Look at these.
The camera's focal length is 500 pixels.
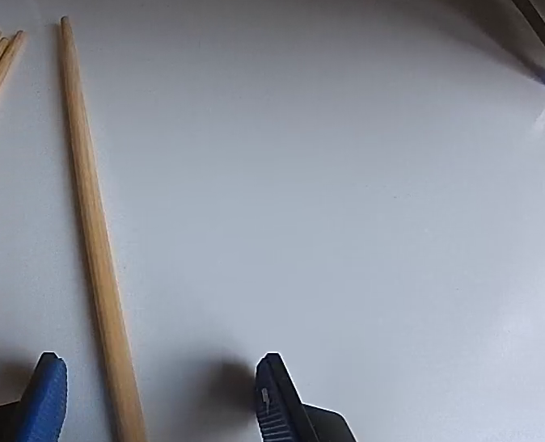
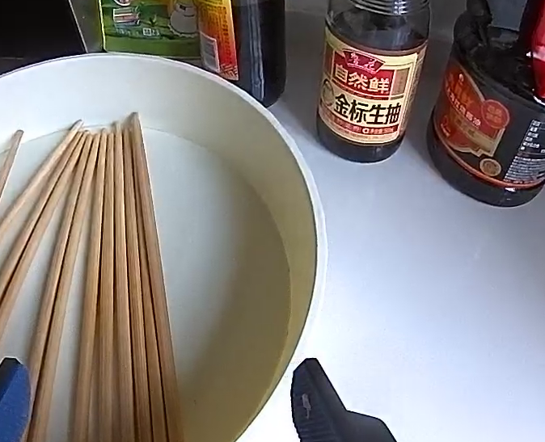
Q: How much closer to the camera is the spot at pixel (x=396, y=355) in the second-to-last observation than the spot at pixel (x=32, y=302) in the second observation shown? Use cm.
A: 12.4 cm
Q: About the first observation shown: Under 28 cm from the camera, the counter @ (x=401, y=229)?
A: Yes
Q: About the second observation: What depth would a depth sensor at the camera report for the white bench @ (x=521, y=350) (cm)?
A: About 27.9 cm
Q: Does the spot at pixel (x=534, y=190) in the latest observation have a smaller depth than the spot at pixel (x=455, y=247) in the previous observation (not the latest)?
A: No
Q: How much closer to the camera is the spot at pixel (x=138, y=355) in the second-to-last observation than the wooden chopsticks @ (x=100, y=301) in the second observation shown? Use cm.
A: 13.2 cm
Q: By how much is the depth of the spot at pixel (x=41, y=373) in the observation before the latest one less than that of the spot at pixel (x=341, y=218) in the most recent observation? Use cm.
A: 22.9 cm
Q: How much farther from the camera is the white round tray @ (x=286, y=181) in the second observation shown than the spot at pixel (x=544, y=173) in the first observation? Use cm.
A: 8.0 cm
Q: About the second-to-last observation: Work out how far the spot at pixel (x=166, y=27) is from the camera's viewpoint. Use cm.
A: About 20.6 cm
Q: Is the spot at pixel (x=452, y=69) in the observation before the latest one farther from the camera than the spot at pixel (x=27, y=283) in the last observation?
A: No
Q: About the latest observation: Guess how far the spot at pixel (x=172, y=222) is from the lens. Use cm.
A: About 29.4 cm
